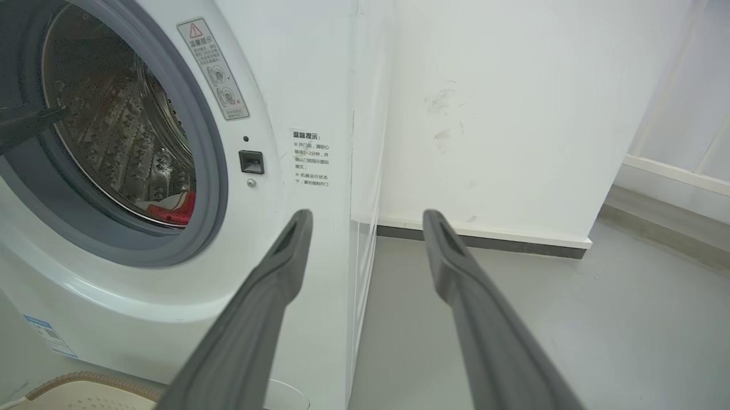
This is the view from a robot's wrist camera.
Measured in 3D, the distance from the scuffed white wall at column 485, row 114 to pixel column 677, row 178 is 103.5 cm.
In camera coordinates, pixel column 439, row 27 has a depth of 69.7 cm.
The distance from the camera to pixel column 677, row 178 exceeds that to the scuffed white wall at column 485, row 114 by 32.9 cm.
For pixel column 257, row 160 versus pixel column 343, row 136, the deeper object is pixel column 257, row 160.
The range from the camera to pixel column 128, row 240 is 38.9 cm.
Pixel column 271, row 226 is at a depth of 29.9 cm.
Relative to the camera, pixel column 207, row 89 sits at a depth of 24.3 cm.
